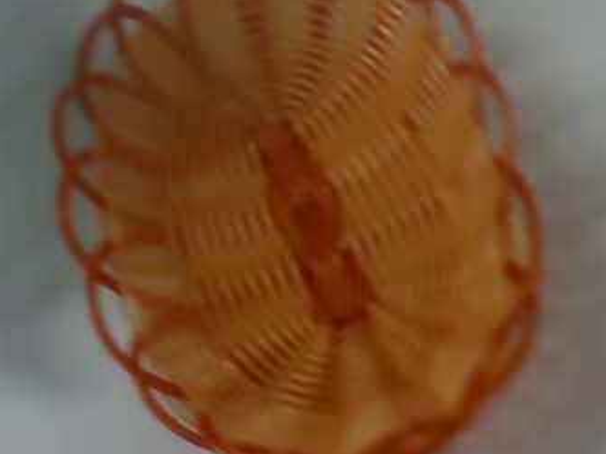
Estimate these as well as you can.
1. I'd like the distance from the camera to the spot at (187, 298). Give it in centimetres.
30.8 cm
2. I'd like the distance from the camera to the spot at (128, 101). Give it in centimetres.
33.2 cm
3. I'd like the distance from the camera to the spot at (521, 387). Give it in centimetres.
29.1 cm
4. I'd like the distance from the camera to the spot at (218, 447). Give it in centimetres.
26.4 cm
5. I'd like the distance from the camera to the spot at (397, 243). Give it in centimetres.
30.5 cm
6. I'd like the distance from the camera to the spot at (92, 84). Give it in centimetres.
32.8 cm
